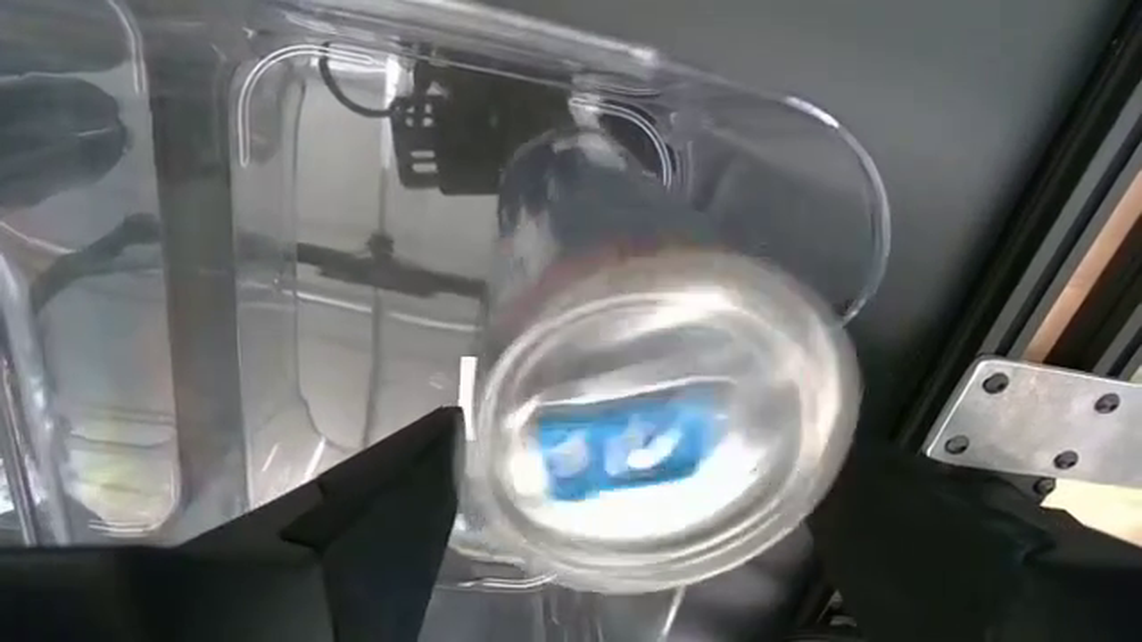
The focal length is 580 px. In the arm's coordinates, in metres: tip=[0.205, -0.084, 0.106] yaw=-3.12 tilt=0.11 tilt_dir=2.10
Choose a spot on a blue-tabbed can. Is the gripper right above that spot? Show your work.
Blue-tabbed can: pixel (652, 437)
Where the gripper would land: (626, 422)
Gap right in the image ≈ 0.001 m
Gap up in the image ≈ 0.009 m (as if seen from straight overhead; perspective puts the point's pixel below the landing spot)
Image right, in the arm's axes = (cos(yaw), sin(yaw)) = (cos(-3.12), sin(-3.12)) = (-1.000, -0.022)
Image up, in the arm's axes = (-sin(yaw), cos(yaw)) = (0.022, -1.000)
Move = gap right · image right + gap up · image up = 0.001 · (-1.000, -0.022) + 0.009 · (0.022, -1.000) = (-0.001, -0.009) m
Target = tip + move = (0.205, -0.084) + (-0.001, -0.009) = (0.204, -0.093) m
Distance to move = √((-0.001)² + (-0.009)²) = 0.009 m
Lined up (within 0.02 m)? 0.009 < 0.02, so yes
